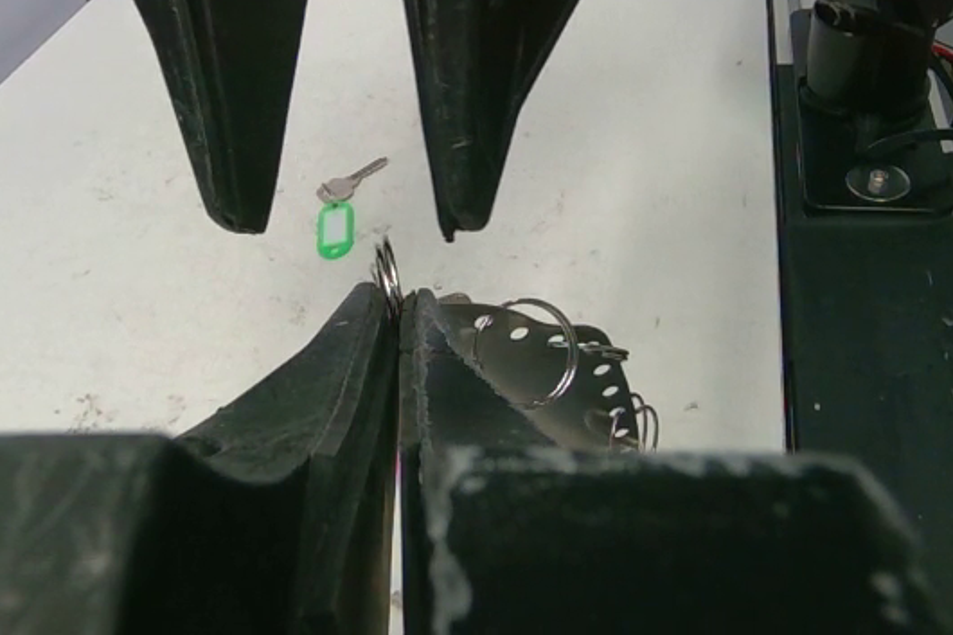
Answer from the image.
The lateral shift required before the jaws line up with the silver key is 5.7 centimeters to the left.
The silver key sits 52.3 centimeters from the camera.
